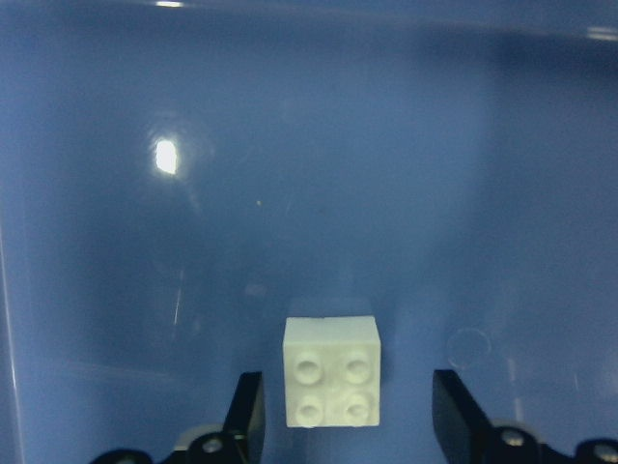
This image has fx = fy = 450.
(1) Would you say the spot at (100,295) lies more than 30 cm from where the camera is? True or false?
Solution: false
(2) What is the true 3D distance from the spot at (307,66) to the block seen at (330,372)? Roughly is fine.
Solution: approximately 11 cm
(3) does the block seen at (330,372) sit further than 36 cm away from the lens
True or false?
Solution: false
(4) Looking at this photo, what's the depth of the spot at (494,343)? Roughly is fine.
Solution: approximately 19 cm
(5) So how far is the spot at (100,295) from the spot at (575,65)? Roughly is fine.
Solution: approximately 20 cm
